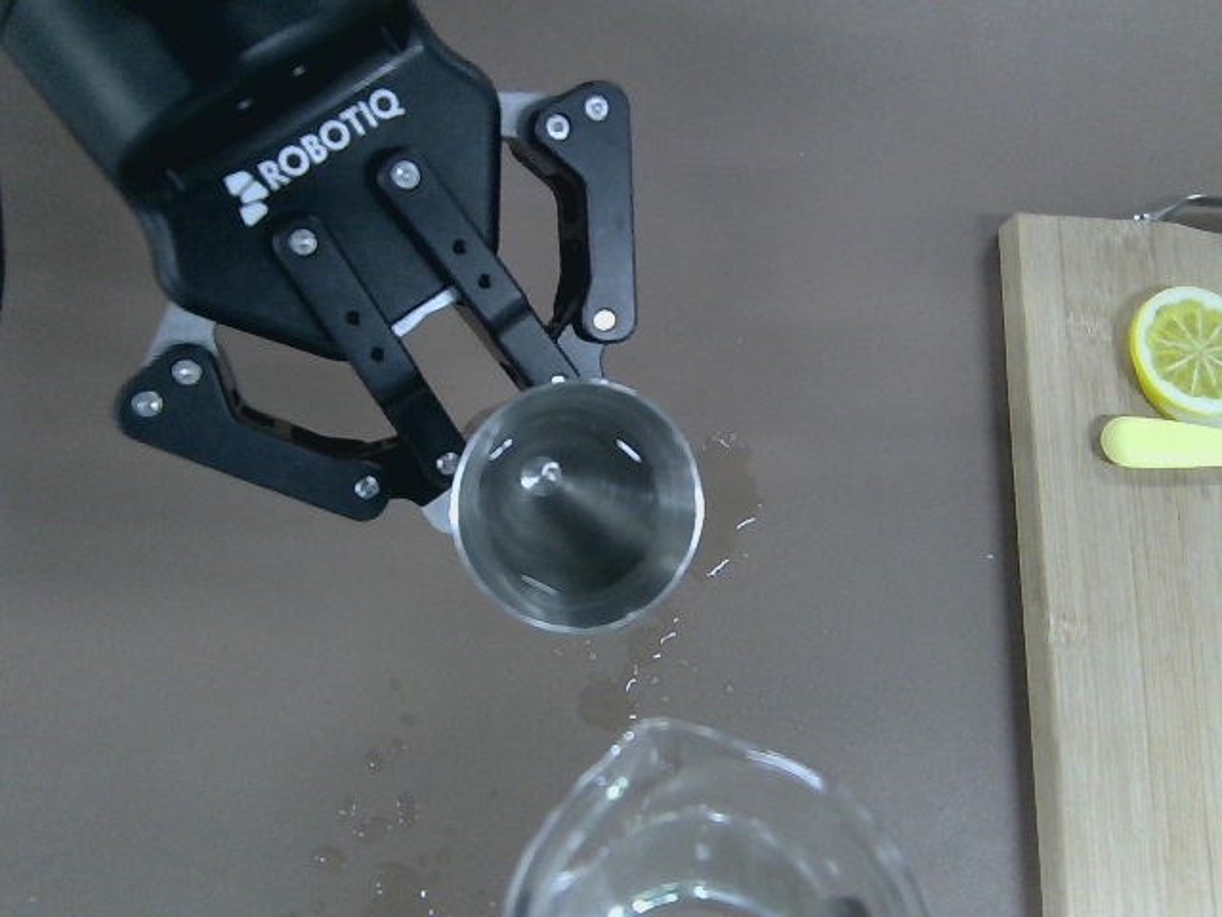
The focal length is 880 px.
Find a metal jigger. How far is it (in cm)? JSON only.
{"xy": [575, 497], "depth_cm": 19.2}
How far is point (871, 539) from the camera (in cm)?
38.0
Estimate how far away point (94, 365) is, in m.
0.36
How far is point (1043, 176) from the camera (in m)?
0.42
